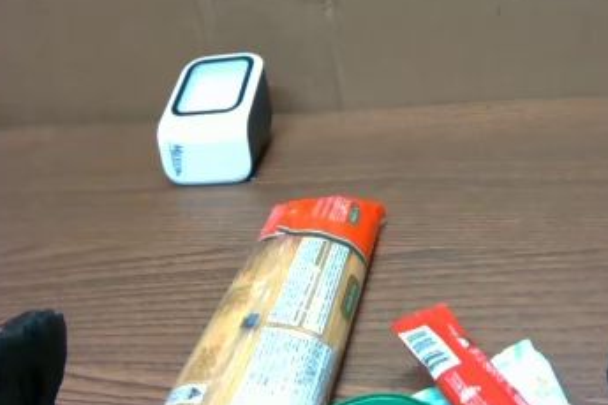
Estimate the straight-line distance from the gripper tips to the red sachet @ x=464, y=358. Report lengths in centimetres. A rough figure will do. Around 20 cm, I'd say.
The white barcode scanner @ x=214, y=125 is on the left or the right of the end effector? Left, no doubt.
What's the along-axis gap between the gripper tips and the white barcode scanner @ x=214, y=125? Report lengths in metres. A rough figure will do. 0.40 m.
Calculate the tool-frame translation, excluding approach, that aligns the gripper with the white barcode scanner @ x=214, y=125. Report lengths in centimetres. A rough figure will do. Move the gripper 12 cm left and 14 cm down.
